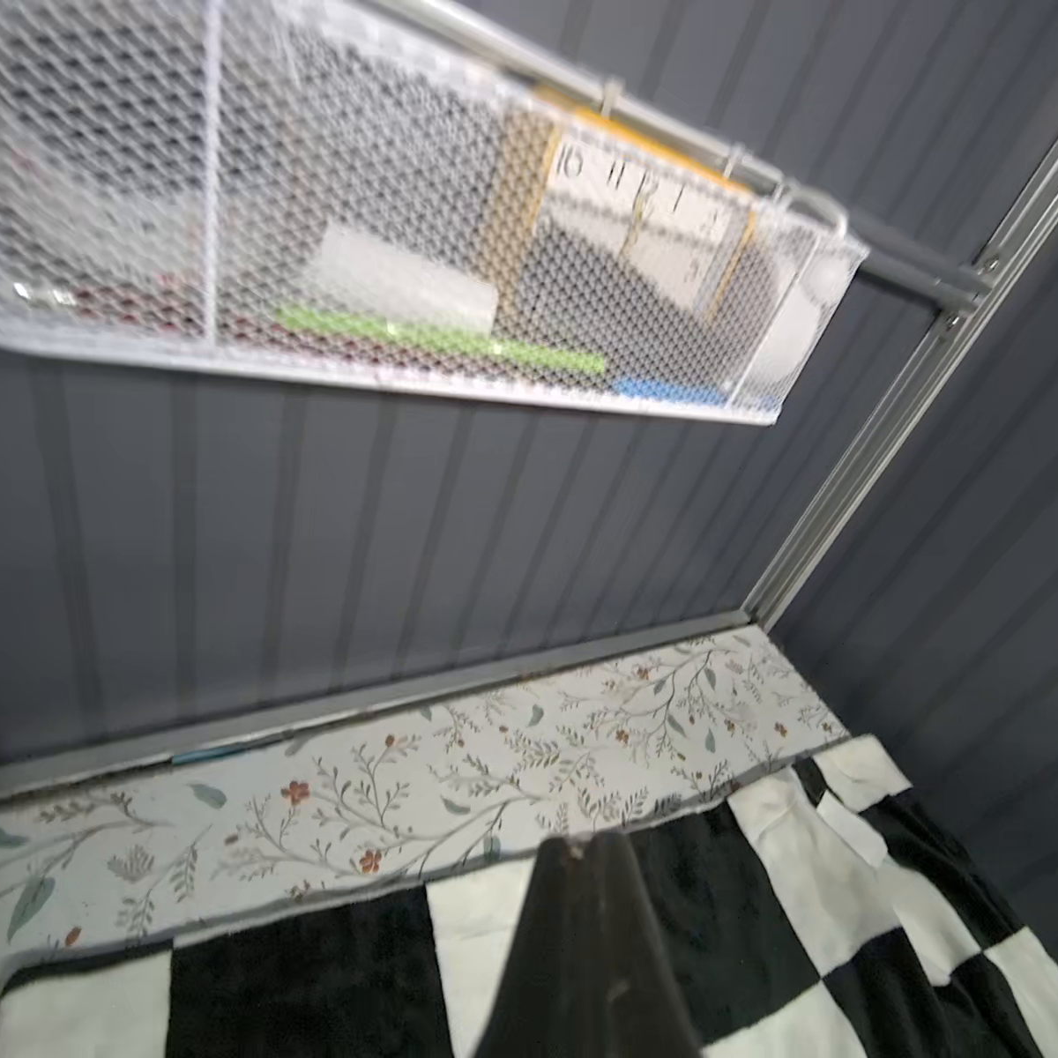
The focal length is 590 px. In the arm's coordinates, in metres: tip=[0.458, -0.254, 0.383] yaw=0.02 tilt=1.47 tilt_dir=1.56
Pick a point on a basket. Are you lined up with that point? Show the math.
Basket: at (226, 185)
Where the gripper would land, going straight down: below the picture
Gap right in the picture ~ -0.131 m
Gap up in the picture ~ 0.166 m
Picture right, in the arm's axes = (cos(yaw), sin(yaw)) = (cos(0.02), sin(0.02)) = (1.000, 0.020)
Picture up, in the arm's axes = (-sin(yaw), cos(yaw)) = (-0.020, 1.000)
Move = gap right * picture right + gap up * picture up = -0.131 * (1.000, 0.020) + 0.166 * (-0.020, 1.000) = (-0.134, 0.163) m
Goal = tip + move = (0.458, -0.254) + (-0.134, 0.163) = (0.324, -0.091) m
Length of the move = sqrt((-0.134)**2 + 0.163**2) = 0.211 m
Lined up (within 0.02 m)? 0.211 >= 0.02, so no
